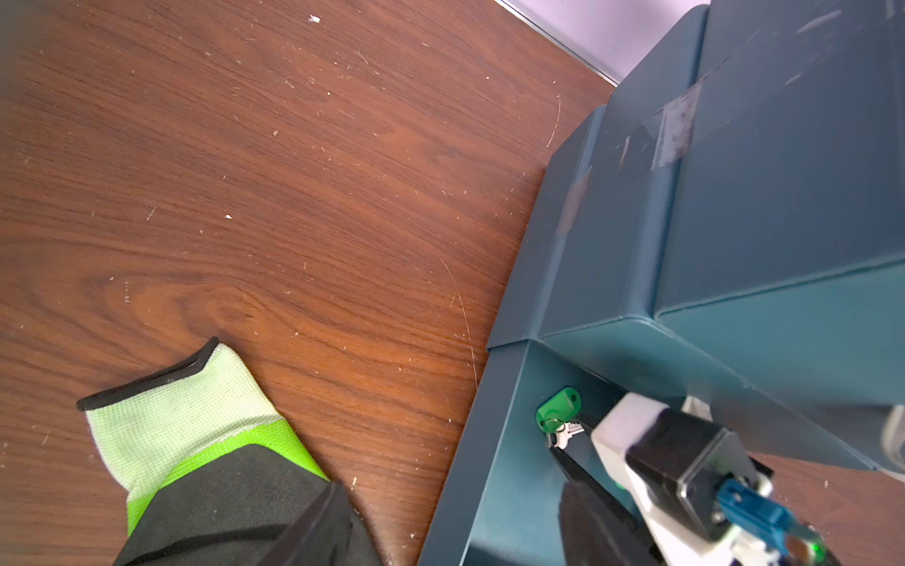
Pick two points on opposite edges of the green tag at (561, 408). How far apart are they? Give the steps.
Physical size ~ 4.5 cm
Endpoints: (538, 426), (579, 395)
Size in the image = sqrt((579 - 538)**2 + (426 - 395)**2) = 51 px
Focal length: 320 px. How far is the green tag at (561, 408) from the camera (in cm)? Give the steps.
Distance = focal length * physical size / size in the image = 320 * 4.5 / 51 = 28.2 cm
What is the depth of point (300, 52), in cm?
26.0
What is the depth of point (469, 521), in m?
0.187
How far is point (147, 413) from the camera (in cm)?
17.9
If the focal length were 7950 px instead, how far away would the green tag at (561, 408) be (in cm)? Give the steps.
Distance = focal length * physical size / size in the image = 7950 * 4.5 / 51 = 701.5 cm
